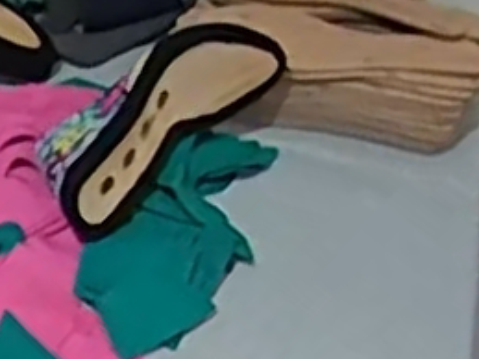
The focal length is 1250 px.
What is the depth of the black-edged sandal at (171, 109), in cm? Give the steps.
Opposite edges: (63, 215), (267, 35)
Real size ≈ 20.9 cm
Size in the image = √((267 - 63)² + (215 - 35)²) = 272 px
Depth = focal length · real size / size in the image = 1250 · 20.9 / 272 = 96.0 cm
